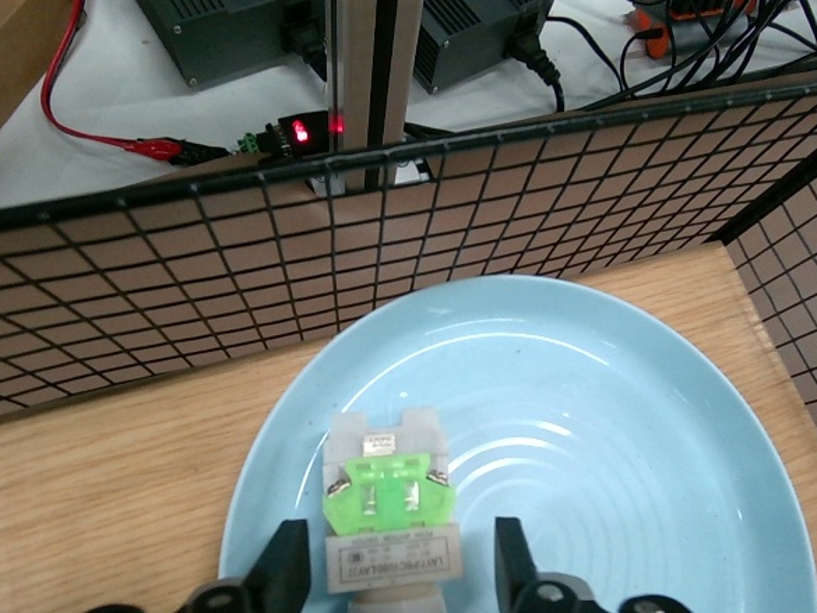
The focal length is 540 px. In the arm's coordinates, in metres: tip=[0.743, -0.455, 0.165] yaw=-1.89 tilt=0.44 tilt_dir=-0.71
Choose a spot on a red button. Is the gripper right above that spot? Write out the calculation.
Red button: pixel (391, 515)
Going straight down, the gripper lands at: (401, 545)
Gap right in the image ≈ -0.004 m
Gap up in the image ≈ 0.008 m
Image right, in the arm's axes = (cos(yaw), sin(yaw)) = (cos(-1.89), sin(-1.89)) = (-0.314, -0.949)
Image up, in the arm's axes = (-sin(yaw), cos(yaw)) = (0.949, -0.314)
Move = gap right × image right + gap up × image up = -0.004 × (-0.314, -0.949) + 0.008 × (0.949, -0.314) = (0.009, 0.001) m
Target = tip + move = (0.743, -0.455) + (0.009, 0.001) = (0.752, -0.454) m
Distance to move = √(0.009² + 0.001²) = 0.009 m
Lined up (within 0.02 m)? 0.009 < 0.02, so yes
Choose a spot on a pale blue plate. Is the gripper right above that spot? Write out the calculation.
Pale blue plate: pixel (612, 461)
Going straight down, the gripper lands at: (401, 545)
Gap right in the image ≈ 0.079 m
Gap up in the image ≈ 0.026 m
Image right, in the arm's axes = (cos(yaw), sin(yaw)) = (cos(-1.89), sin(-1.89)) = (-0.314, -0.949)
Image up, in the arm's axes = (-sin(yaw), cos(yaw)) = (0.949, -0.314)
Move = gap right × image right + gap up × image up = 0.079 × (-0.314, -0.949) + 0.026 × (0.949, -0.314) = (0.000, -0.083) m
Target = tip + move = (0.743, -0.455) + (0.000, -0.083) = (0.743, -0.538) m
Distance to move = √(0.000² + (-0.083)²) = 0.083 m
Lined up (within 0.02 m)? 0.083 ≥ 0.02, so no
